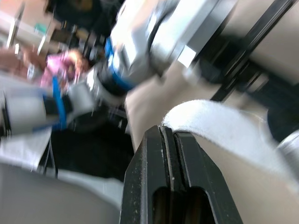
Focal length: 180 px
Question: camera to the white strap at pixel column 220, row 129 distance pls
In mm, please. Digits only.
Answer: 93

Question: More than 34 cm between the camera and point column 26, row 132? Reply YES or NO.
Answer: NO

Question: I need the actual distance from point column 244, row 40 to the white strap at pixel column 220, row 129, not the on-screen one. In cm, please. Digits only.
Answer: 7.6

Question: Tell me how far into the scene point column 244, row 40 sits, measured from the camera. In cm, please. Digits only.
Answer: 12.9

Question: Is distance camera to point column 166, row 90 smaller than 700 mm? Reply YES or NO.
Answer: YES

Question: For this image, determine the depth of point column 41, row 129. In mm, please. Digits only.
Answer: 256

